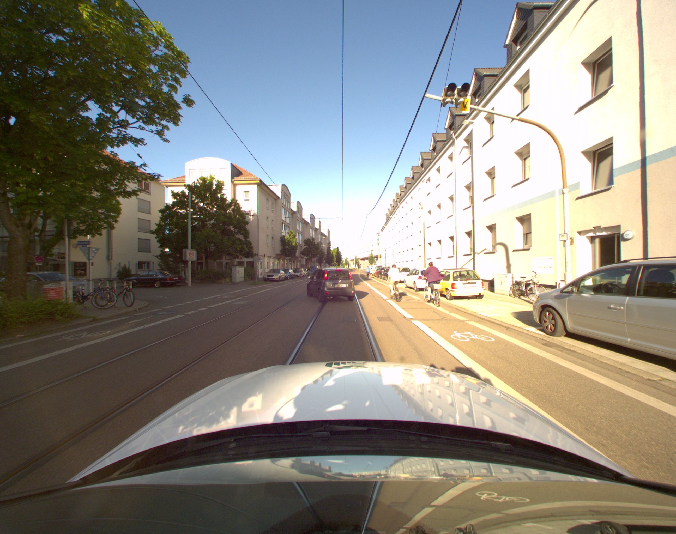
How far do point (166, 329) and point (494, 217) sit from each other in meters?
15.1

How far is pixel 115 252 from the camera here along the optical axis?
31.5 metres

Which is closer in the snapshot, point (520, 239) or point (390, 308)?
point (390, 308)

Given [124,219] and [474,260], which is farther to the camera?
[124,219]

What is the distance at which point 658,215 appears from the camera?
6.50 m

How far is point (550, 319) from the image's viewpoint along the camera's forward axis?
556cm

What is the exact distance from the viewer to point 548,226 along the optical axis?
998 centimetres

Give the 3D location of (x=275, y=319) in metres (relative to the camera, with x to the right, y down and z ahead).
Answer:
(-2.00, 1.57, 7.47)

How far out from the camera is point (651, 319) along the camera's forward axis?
3735mm

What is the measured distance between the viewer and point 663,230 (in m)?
6.38

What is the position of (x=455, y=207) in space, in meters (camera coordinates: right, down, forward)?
(8.19, -4.14, 18.35)

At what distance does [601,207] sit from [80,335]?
14.9m

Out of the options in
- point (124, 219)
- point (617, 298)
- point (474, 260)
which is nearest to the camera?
point (617, 298)

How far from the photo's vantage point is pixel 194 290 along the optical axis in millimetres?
17511

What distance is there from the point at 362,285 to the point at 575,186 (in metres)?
14.0

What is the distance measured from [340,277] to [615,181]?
31.1ft

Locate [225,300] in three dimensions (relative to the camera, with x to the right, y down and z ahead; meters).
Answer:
(-5.64, 1.66, 12.19)

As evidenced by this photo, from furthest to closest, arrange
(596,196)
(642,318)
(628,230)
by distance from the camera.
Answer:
(596,196), (628,230), (642,318)

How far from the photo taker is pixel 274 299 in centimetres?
1231

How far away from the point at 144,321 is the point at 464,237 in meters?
17.3

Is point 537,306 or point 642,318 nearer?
point 642,318

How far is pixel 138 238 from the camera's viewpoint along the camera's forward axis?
113 ft

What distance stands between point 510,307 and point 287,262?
44.1 meters
